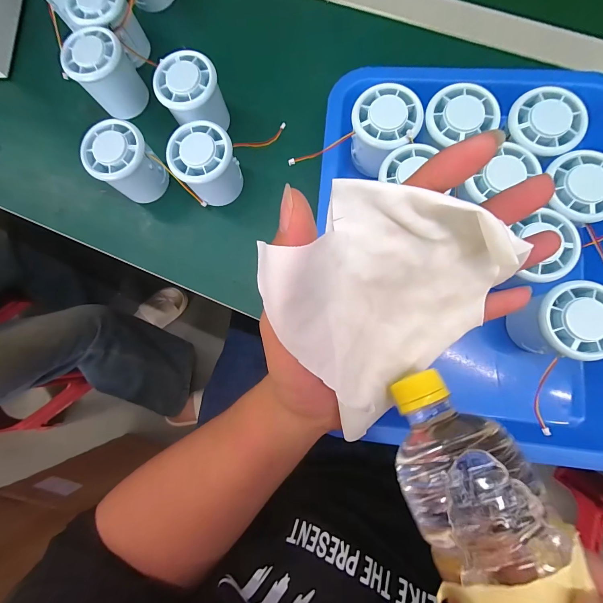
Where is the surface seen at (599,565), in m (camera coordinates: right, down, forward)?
(0.158, 0.140, 0.163)

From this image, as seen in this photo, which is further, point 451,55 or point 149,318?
point 149,318

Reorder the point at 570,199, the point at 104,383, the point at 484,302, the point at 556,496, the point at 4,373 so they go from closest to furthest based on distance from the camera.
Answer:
the point at 484,302 < the point at 570,199 < the point at 4,373 < the point at 104,383 < the point at 556,496

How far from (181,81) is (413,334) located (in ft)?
0.96

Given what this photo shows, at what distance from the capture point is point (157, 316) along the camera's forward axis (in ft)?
3.28

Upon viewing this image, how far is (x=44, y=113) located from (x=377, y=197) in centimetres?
43.2

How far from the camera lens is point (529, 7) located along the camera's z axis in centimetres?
77.7

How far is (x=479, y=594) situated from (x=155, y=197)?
379mm

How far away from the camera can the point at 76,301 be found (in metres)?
0.81

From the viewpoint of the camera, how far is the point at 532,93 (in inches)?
9.65

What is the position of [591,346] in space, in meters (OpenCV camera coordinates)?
(0.209, 0.032, 0.222)

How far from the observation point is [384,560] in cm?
24.8

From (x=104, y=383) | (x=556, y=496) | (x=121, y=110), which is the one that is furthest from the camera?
(x=556, y=496)

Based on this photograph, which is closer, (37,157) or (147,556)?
(147,556)

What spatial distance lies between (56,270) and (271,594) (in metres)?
0.84

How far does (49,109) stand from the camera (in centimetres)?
35.9

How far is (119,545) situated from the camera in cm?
21.7

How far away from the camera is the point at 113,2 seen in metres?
0.29

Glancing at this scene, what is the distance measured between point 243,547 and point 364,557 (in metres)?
0.10

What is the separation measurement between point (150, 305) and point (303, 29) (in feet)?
2.91

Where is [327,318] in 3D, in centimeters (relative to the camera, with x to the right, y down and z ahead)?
(1.3, 0.8, 15.4)

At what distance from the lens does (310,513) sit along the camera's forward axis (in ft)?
0.85
